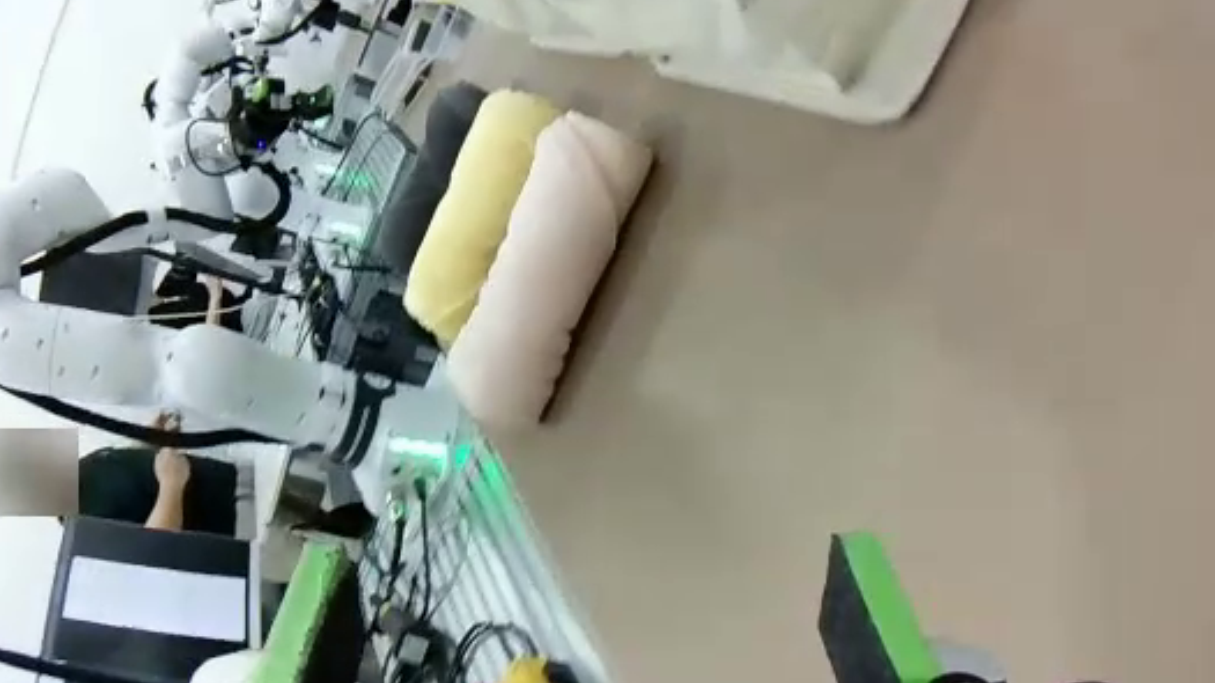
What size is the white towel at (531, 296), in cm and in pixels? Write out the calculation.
True size ≈ 21.3 cm
Opposite edges: (479, 419), (605, 126)
Size in pixels = √((605 − 479)² + (419 − 126)²) = 319 px
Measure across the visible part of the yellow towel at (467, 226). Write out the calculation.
True size ≈ 21.1 cm
Opposite edges: (425, 325), (526, 94)
Size in pixels = √((526 − 425)² + (325 − 94)²) = 252 px
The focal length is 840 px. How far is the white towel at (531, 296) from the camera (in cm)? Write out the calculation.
Distance = focal length × true size / size in pixels = 840 × 21.3 / 319 = 56.1 cm
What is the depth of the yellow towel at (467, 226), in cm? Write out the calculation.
Distance = focal length × true size / size in pixels = 840 × 21.1 / 252 = 70.3 cm
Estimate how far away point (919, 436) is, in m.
0.312
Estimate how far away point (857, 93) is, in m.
0.372
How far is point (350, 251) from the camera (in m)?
2.173
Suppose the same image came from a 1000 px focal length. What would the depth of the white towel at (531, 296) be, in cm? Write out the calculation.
Distance = focal length × true size / size in pixels = 1000 × 21.3 / 319 = 66.8 cm
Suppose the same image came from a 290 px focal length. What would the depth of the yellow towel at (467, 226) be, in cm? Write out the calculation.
Distance = focal length × true size / size in pixels = 290 × 21.1 / 252 = 24.3 cm
